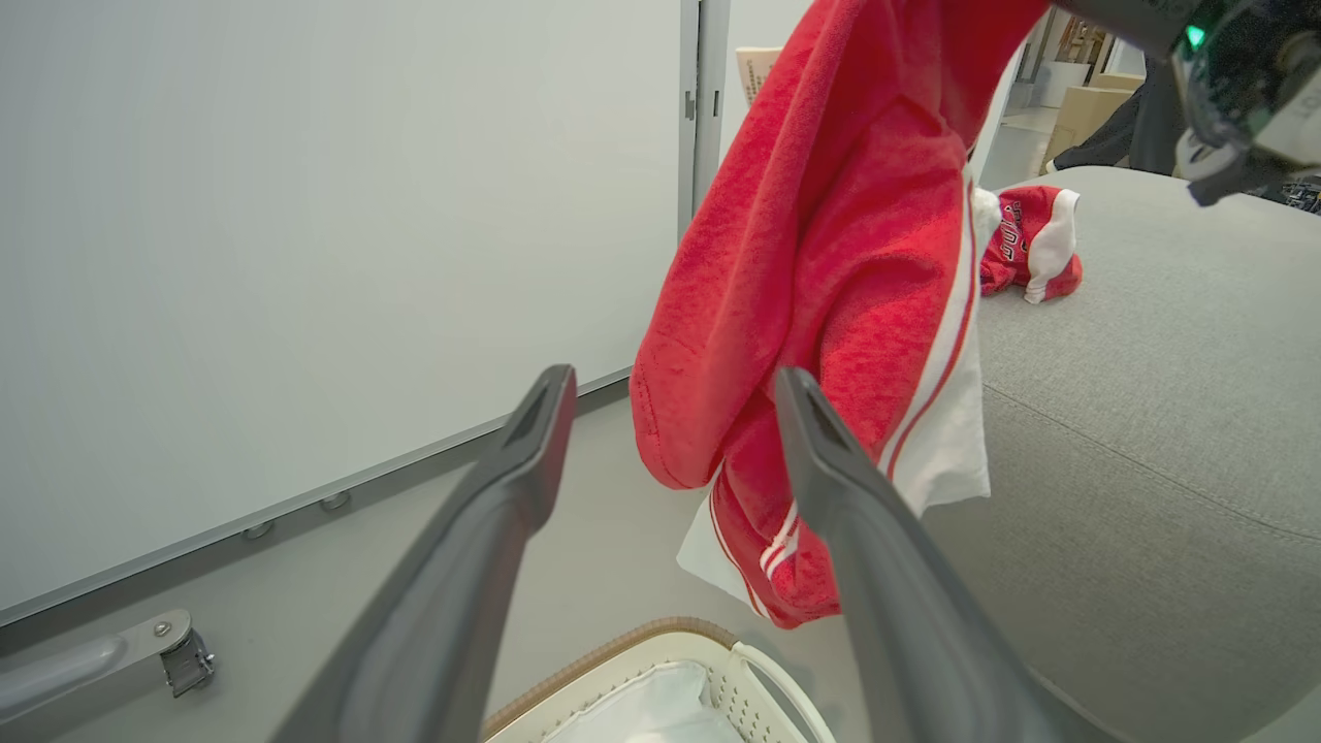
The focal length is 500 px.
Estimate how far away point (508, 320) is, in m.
0.687
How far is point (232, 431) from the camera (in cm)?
53.8
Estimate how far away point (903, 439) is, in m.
0.186
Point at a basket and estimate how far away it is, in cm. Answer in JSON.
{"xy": [681, 638], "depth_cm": 41.9}
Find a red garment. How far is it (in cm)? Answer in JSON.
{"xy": [823, 271], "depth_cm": 17.6}
